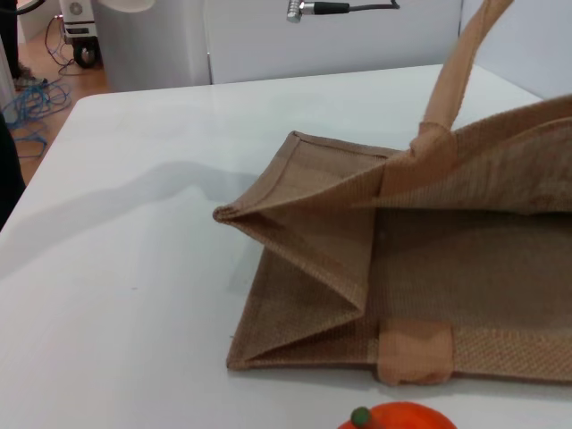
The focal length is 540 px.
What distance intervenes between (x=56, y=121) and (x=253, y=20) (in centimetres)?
252.8

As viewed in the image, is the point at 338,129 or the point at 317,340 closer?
the point at 317,340

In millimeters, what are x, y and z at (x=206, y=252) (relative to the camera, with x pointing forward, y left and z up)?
(433, 69, -29)

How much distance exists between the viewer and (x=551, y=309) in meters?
0.352

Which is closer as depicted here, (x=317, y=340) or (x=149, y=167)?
(x=317, y=340)

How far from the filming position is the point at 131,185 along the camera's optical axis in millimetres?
536

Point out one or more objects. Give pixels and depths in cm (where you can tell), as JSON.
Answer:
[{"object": "handbag", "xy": [402, 269], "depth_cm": 39.2}, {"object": "orange", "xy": [398, 416]}]

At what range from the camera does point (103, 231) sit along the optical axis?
46.5 centimetres

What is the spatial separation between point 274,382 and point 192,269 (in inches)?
5.02

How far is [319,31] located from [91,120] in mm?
361

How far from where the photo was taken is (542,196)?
395 millimetres

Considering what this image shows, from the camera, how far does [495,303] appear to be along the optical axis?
14.14 inches

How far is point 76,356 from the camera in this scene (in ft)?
1.127

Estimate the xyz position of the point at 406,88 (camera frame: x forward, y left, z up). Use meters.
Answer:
(0.760, -0.160, 0.179)

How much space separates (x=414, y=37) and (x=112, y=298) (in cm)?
65.3

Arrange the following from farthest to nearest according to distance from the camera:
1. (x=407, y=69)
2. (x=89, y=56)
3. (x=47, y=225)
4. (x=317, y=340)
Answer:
(x=89, y=56) > (x=407, y=69) > (x=47, y=225) > (x=317, y=340)

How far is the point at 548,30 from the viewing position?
666 millimetres

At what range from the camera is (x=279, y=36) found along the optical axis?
2.704 ft
